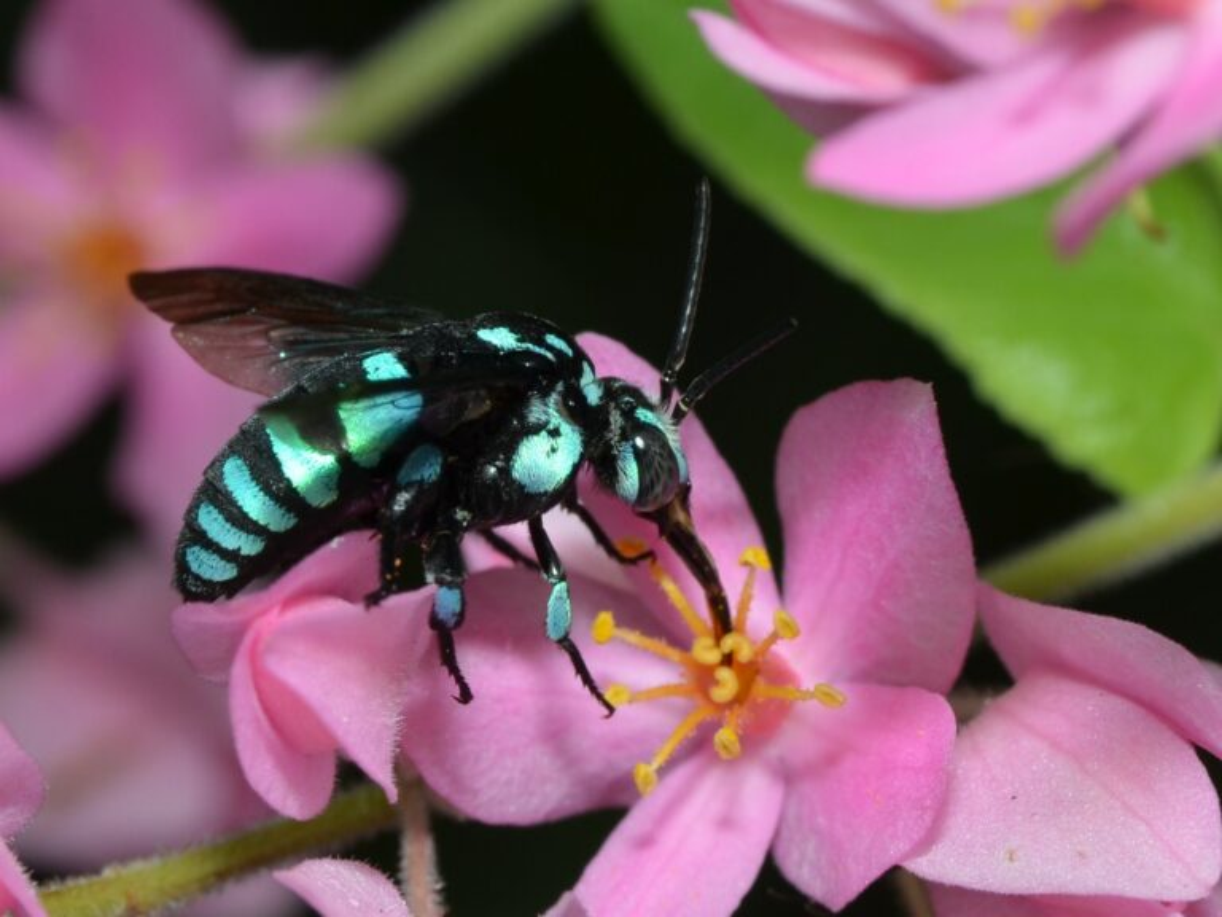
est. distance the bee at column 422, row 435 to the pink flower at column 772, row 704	1.1 centimeters
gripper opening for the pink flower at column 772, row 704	1.4 centimeters
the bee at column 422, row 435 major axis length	1.3 centimeters
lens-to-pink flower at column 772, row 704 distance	7.7 centimeters
